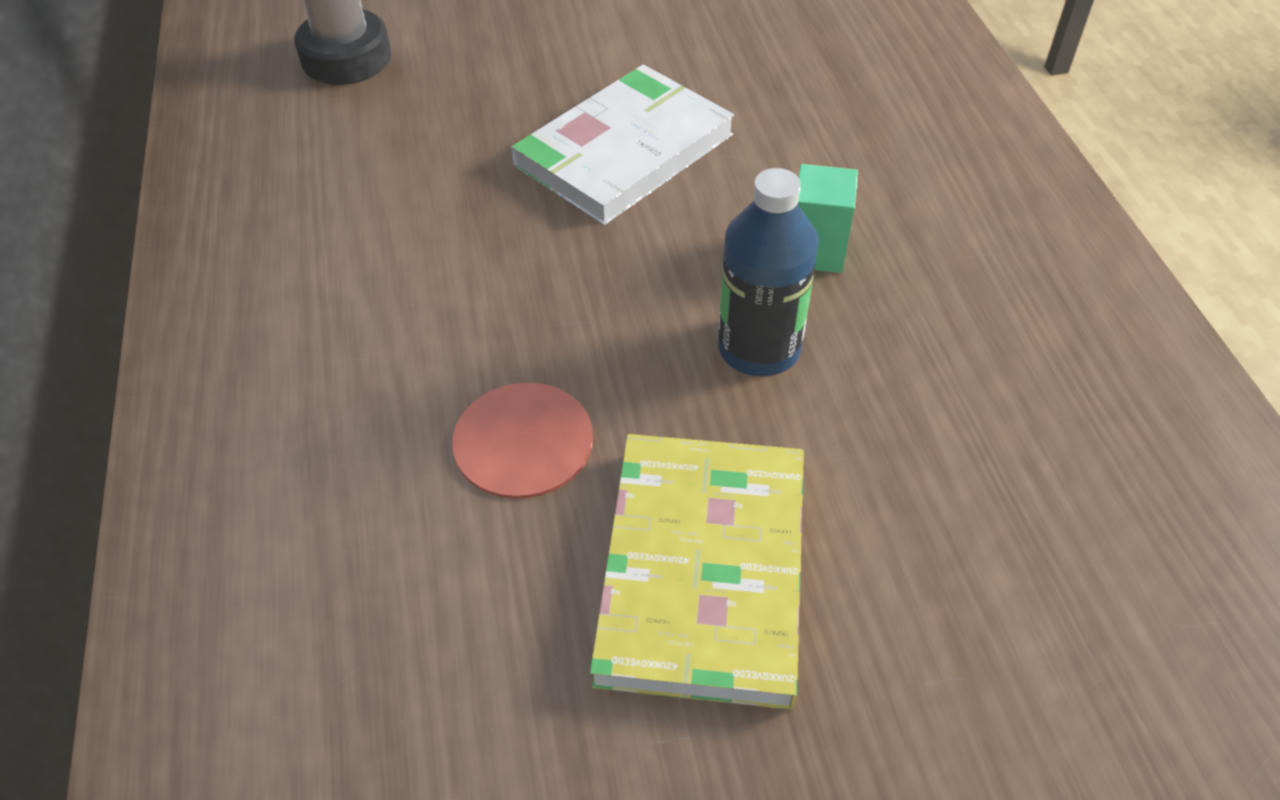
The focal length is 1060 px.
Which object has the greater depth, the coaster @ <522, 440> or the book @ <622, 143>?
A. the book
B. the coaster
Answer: A
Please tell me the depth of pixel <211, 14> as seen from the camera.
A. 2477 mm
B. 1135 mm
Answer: B
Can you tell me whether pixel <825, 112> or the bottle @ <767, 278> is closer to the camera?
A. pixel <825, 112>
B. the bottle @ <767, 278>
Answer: B
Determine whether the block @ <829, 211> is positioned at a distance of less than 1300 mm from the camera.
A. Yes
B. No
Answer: A
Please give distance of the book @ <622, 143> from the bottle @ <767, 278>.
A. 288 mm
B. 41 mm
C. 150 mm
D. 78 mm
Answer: A
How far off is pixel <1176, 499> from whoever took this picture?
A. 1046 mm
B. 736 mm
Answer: B
